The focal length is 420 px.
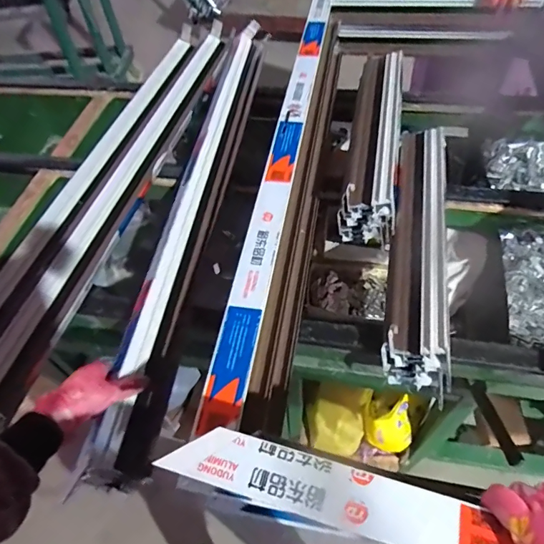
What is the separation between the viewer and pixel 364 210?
0.71m

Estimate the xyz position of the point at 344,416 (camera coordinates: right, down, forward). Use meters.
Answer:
(0.174, 0.345, 1.014)

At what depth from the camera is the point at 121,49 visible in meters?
2.16

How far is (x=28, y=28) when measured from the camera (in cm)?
219.8

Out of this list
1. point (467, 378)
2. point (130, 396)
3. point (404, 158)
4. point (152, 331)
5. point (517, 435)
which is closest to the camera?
point (130, 396)

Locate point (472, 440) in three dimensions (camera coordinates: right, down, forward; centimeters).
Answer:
(58.3, 49.2, 123.6)

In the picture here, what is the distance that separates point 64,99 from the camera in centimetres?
120.2

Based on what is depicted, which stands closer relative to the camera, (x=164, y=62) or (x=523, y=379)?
(x=523, y=379)

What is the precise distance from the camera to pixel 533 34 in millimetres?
1017

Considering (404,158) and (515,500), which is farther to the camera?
(404,158)

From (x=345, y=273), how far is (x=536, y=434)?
0.92 metres

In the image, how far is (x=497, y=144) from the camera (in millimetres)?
1068

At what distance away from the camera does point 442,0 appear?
3.357 feet

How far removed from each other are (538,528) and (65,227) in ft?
2.52

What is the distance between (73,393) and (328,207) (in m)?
0.57

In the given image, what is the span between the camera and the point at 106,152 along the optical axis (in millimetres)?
881

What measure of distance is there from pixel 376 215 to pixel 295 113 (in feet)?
0.75

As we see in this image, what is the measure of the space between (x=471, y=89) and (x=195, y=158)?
2.681 ft

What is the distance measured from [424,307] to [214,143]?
52.7cm

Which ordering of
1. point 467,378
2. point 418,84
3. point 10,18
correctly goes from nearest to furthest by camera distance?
point 467,378 < point 418,84 < point 10,18

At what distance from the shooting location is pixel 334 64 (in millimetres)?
1051

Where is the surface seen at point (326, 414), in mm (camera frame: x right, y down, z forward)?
(135, 353, 1048)
